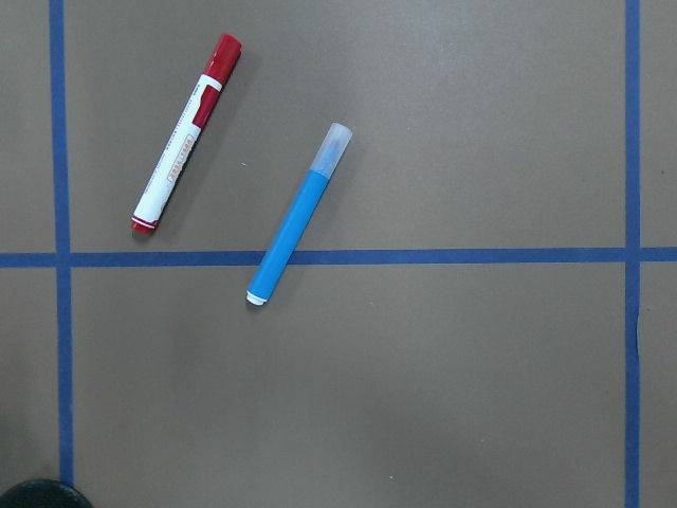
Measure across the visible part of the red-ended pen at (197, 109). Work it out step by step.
True size ~ 14.4 cm
Endpoints: (139, 231), (233, 37)
Size in the image = sqrt((233 - 139)**2 + (231 - 37)**2) = 216 px
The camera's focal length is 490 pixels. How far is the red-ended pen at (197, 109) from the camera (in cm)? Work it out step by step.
Distance from the camera = focal length * true size / size in the image = 490 * 14.4 / 216 = 32.7 cm
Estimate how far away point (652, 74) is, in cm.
33.5
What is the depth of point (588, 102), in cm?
33.6
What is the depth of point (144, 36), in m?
0.336
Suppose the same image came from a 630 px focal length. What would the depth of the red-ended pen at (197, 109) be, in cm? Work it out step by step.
Distance from the camera = focal length * true size / size in the image = 630 * 14.4 / 216 = 42.0 cm
